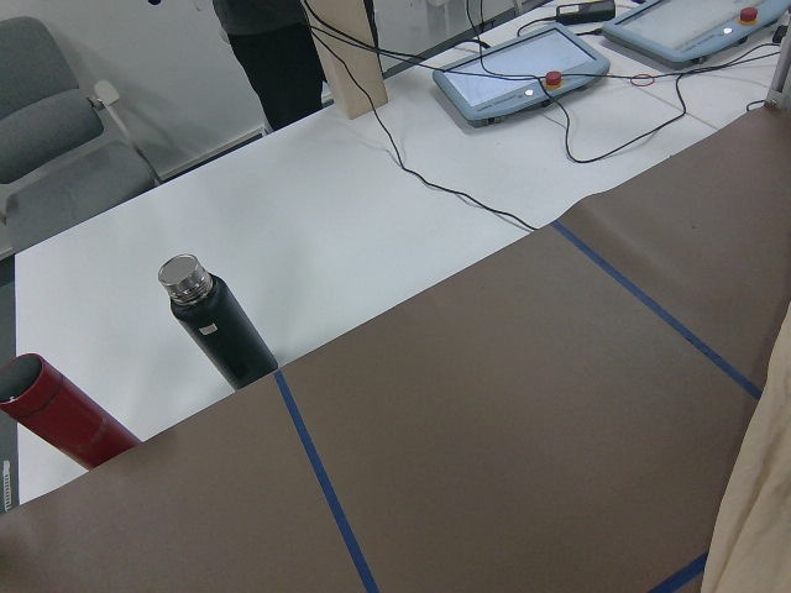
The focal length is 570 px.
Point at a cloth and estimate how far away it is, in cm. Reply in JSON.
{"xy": [750, 544], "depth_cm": 46.1}
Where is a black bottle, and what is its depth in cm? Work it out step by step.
Location: (204, 305)
Edges: (190, 335), (238, 304)
Size in pixels = √((238 − 190)² + (335 − 304)²) = 57 px
Physical size ≈ 6.5 cm
Depth = focal length × physical size / size in pixels = 570 × 6.5 / 57 = 65.0 cm
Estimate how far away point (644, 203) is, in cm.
73.5
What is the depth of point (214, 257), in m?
1.014
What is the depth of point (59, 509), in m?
0.627
